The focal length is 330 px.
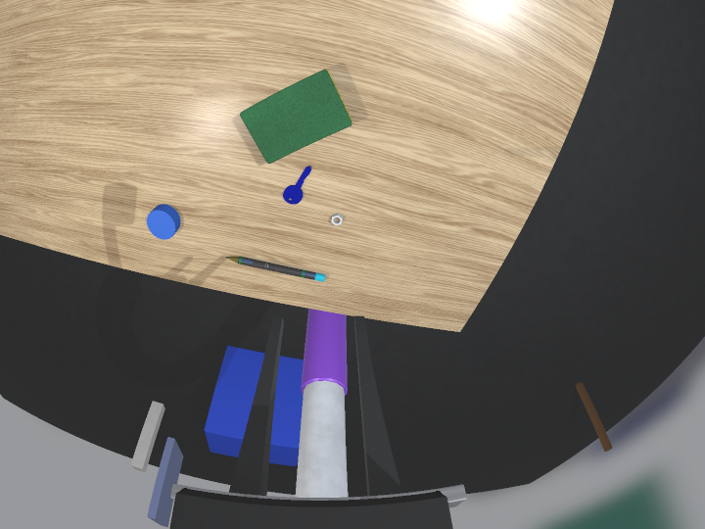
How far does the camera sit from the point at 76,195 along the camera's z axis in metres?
0.362

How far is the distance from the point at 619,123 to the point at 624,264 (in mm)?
886

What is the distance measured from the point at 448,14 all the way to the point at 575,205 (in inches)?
53.55

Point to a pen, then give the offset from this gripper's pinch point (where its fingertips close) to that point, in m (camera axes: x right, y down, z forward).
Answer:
(278, 268), offset (-0.083, -0.023, 0.271)

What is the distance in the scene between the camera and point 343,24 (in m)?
0.274

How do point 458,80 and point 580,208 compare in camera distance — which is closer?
point 458,80

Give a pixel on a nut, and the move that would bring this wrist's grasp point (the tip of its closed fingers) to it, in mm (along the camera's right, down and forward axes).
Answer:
[337, 216], offset (-1, -88, 231)

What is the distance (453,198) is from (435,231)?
0.052 meters

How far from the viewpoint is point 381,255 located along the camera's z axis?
0.443m

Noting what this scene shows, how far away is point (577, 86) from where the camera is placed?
0.301 meters

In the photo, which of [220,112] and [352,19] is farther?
[220,112]

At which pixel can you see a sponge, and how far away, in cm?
(297,117), 30.7 cm

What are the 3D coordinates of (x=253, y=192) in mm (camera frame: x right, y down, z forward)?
(-122, -88, 383)

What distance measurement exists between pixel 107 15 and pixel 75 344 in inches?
98.62

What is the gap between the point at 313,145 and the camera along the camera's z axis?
35.3cm

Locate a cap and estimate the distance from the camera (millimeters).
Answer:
(164,221), 380 millimeters

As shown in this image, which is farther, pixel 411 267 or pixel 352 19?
pixel 411 267

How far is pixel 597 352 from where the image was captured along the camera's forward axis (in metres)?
1.967

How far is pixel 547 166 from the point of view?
366 millimetres

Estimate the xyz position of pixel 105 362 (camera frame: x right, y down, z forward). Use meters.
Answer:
(-1.839, 0.732, 1.885)

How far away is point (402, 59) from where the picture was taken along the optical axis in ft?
0.975

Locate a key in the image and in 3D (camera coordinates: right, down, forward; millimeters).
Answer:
[296, 189], at (-67, -89, 380)
